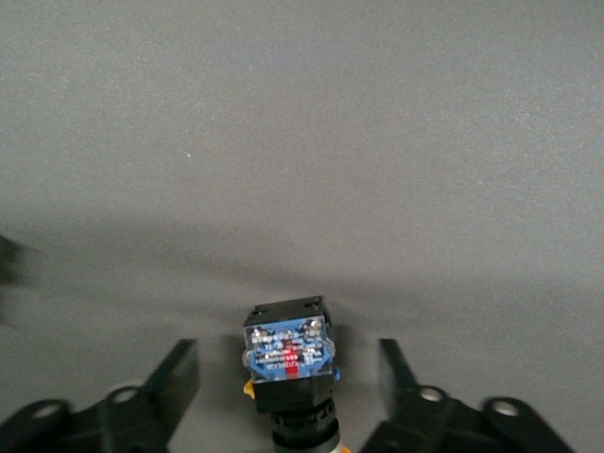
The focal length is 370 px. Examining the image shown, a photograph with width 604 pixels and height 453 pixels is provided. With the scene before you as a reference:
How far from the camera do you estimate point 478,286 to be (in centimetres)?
16.9

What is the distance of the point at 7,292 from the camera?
6.79 inches

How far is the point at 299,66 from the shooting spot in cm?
16.0

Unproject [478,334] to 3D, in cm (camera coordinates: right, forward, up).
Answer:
(8.2, 17.1, -5.0)

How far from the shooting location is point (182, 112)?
0.534ft

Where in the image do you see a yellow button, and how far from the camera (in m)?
[288, 347], 0.148 m

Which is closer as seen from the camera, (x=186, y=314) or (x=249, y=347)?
(x=249, y=347)

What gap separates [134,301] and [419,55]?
17.2cm

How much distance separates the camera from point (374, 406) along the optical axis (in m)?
0.18

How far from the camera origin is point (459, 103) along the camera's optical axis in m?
0.16

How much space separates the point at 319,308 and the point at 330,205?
0.05 m

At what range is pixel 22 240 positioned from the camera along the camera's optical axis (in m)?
0.17

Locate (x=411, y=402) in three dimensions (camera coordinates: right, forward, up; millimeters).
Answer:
(31, 107, -51)

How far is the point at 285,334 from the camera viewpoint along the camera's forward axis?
0.15 meters

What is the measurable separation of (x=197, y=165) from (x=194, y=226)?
1.10 inches

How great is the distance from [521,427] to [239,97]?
6.08 inches
